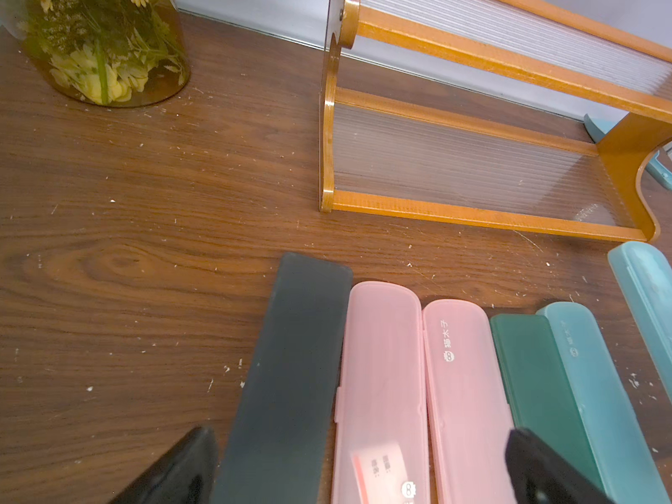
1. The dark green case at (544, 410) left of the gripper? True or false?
false
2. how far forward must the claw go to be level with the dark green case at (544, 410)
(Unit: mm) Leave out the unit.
119
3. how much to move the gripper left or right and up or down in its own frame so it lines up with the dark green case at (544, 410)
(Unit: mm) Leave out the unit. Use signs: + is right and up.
(164, -140)
